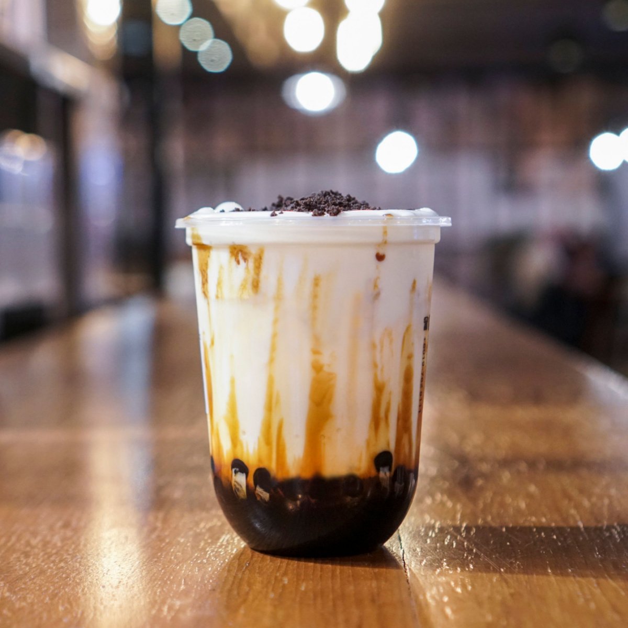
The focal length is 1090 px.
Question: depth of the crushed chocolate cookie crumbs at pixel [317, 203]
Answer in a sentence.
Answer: The depth of the crushed chocolate cookie crumbs at pixel [317, 203] is 37.6 cm.

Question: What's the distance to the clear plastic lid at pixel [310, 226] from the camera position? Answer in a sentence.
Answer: In camera coordinates, the clear plastic lid at pixel [310, 226] has a depth of 36.5 cm.

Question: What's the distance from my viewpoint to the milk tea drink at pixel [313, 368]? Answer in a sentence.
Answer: The camera sees the milk tea drink at pixel [313, 368] at a depth of 37.6 cm.

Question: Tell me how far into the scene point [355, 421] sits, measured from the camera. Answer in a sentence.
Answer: The distance between the lens and point [355, 421] is 38.0 cm.

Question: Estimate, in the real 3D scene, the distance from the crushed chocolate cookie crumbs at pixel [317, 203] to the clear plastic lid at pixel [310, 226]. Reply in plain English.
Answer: Straight-line distance, the crushed chocolate cookie crumbs at pixel [317, 203] to the clear plastic lid at pixel [310, 226]: 1.5 cm.

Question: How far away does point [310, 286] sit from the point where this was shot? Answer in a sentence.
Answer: Point [310, 286] sits 37.1 cm from the camera.

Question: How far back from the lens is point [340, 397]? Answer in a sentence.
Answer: Seen from the camera, point [340, 397] lies at a depth of 37.8 cm.

